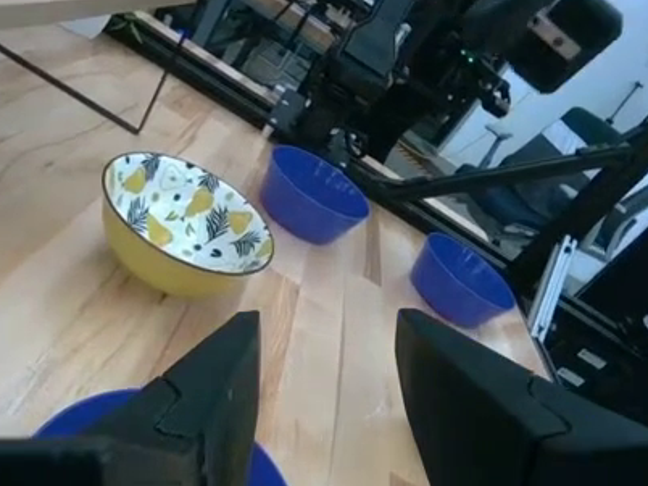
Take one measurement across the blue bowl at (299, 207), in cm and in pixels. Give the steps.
Physical size ≈ 10.0 cm
Edges: (268, 170), (352, 226)
Size in the image = √((352 - 268)² + (226 - 170)²) = 101 px
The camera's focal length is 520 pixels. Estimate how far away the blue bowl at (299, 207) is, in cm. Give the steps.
Depth = focal length · physical size / size in the image = 520 · 10.0 / 101 = 51.5 cm
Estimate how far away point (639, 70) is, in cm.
370.2
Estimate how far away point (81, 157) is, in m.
0.42
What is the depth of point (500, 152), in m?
3.63
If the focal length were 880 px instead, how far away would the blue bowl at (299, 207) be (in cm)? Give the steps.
Depth = focal length · physical size / size in the image = 880 · 10.0 / 101 = 87.1 cm
